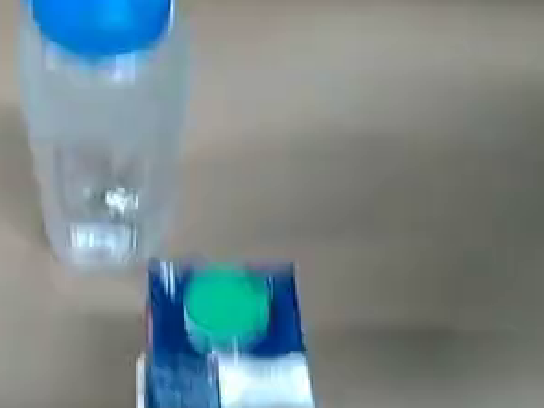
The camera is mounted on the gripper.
Please identify which of point (159,213) and the carton located at (224,357) is nearest the camera.
(1) the carton located at (224,357)
(2) point (159,213)
Answer:
(1) the carton located at (224,357)
Which of point (251,320) and point (214,13) is at the front, depth-wise?
(1) point (251,320)
(2) point (214,13)
Answer:
(1) point (251,320)
How far off is point (0,82) from whoever took this picture?
(1) 92.1 centimetres
(2) 56.2 centimetres
Answer:
(2) 56.2 centimetres
